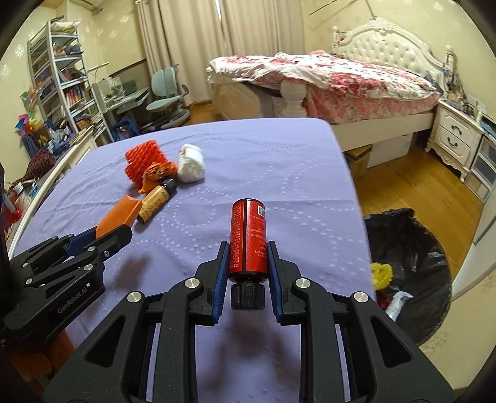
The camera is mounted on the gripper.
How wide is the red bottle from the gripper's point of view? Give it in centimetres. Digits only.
2.2
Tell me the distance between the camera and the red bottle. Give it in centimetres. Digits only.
11.0
